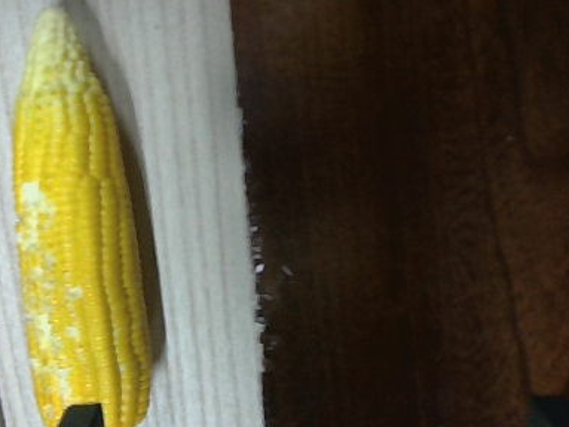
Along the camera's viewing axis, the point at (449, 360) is 24 centimetres out.
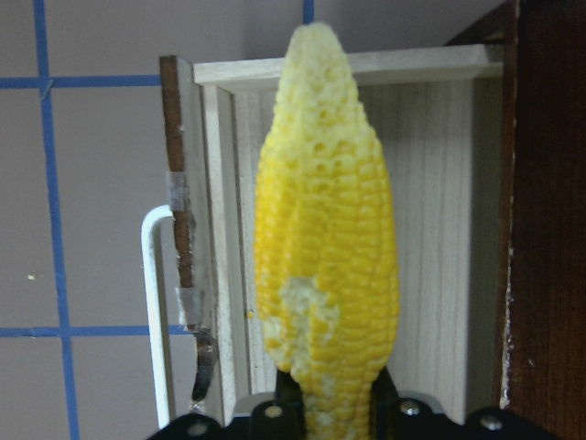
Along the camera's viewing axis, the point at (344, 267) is 11 centimetres out.
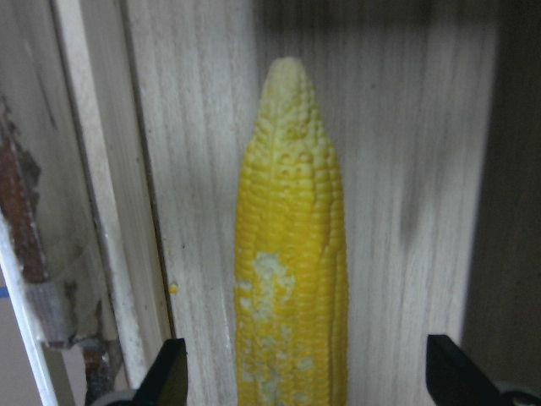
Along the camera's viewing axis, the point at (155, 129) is 18 centimetres out.
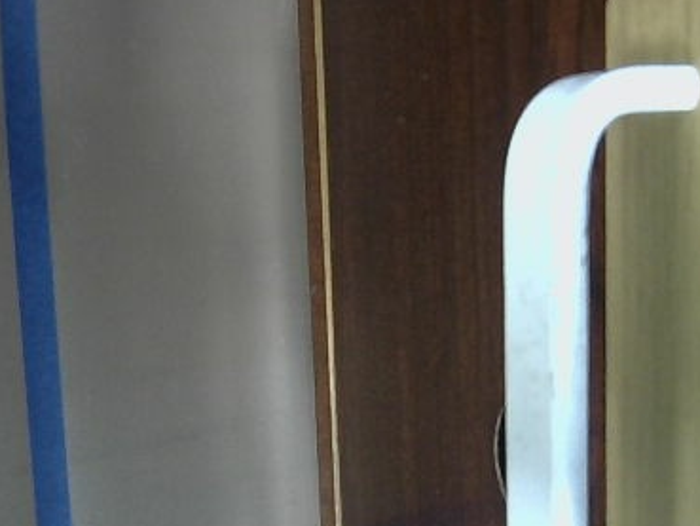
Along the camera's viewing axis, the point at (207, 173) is 27 centimetres out.
